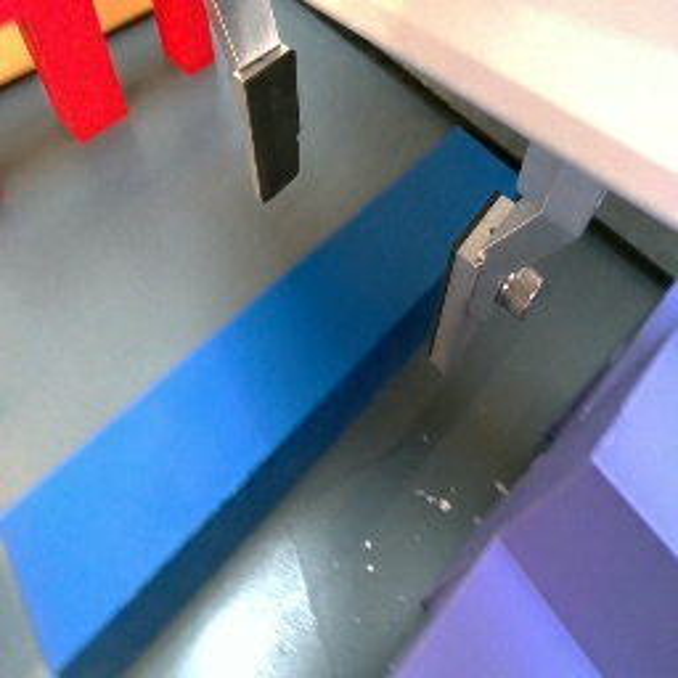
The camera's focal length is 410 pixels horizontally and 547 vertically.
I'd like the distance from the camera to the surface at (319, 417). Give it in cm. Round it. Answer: 14
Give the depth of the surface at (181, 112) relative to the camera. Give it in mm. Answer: 243
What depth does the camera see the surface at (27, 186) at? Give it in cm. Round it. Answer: 21
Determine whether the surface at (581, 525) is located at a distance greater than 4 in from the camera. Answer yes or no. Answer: No.
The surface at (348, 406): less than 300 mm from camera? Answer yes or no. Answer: Yes.
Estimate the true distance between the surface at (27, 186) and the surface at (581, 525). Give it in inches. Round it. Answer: 10
